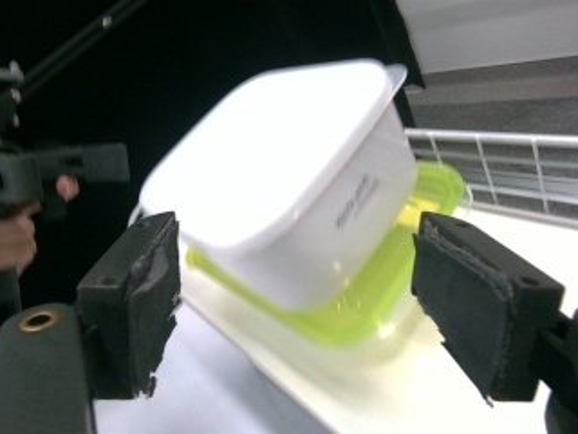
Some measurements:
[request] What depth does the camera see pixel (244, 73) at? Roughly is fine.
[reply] 137 cm
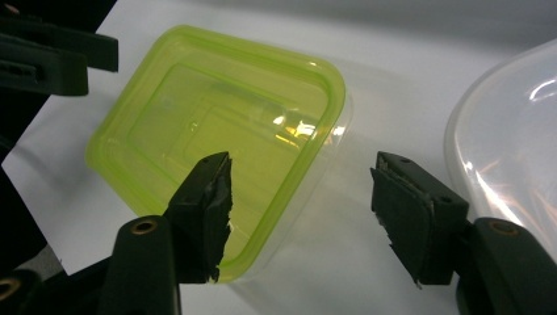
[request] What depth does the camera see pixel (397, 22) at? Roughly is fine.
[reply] 17 cm
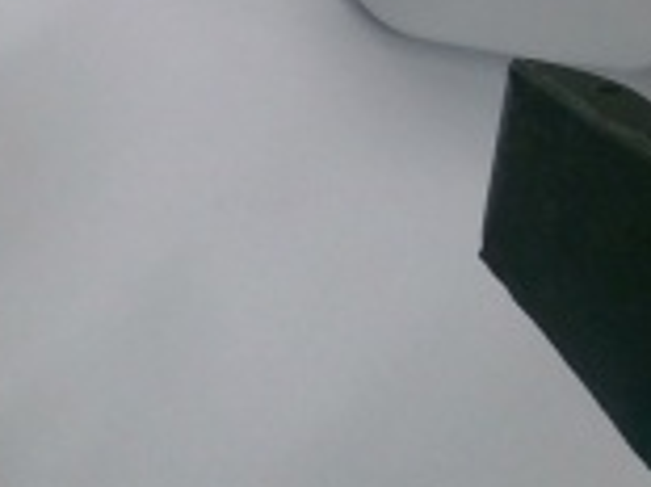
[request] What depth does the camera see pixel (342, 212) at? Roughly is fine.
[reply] 24 cm
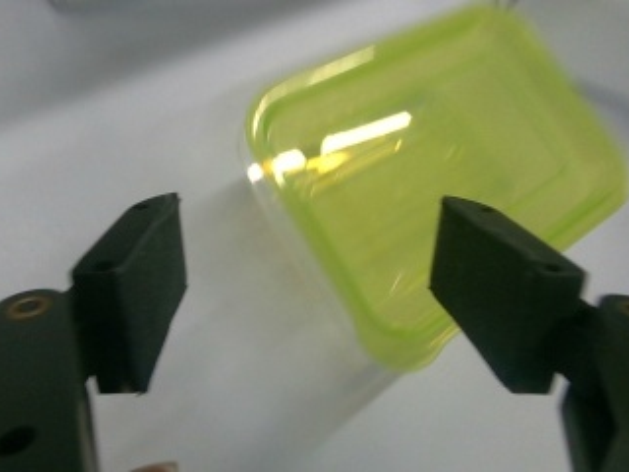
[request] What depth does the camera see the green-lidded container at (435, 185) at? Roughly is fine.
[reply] 23 cm
